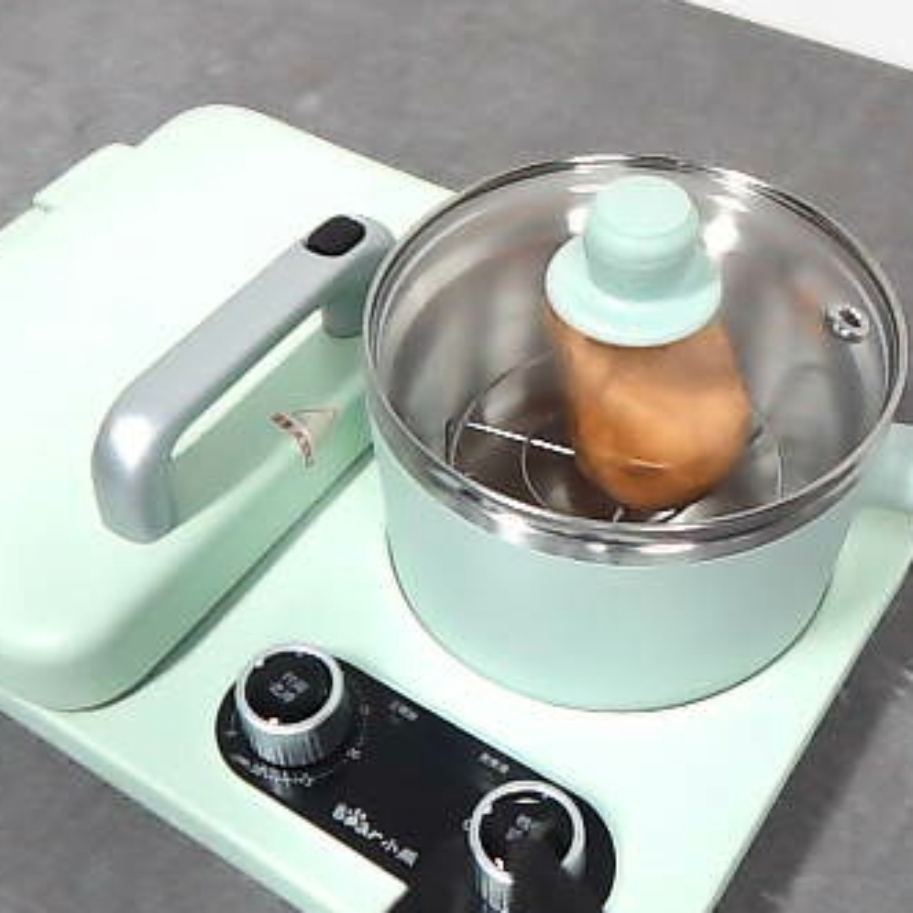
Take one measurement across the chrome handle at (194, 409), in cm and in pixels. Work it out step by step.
Physical size ≈ 13.5 cm
Opposite edges: (99, 510), (373, 224)
Size in the image = sqrt((373 - 99)^2 + (510 - 224)^2) = 396 px
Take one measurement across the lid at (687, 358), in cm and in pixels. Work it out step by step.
Physical size ≈ 15.2 cm
Opposite edges: (369, 358), (903, 358)
Size in the image = 903 - 369 = 534 px
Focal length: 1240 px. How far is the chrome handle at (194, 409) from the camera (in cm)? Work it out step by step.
Distance = focal length * physical size / size in the image = 1240 * 13.5 / 396 = 42.3 cm
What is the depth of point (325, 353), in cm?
42.6
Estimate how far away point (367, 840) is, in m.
0.361
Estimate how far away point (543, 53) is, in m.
0.715
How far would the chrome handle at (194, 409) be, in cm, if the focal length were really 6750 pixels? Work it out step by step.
Distance = focal length * physical size / size in the image = 6750 * 13.5 / 396 = 230.1 cm
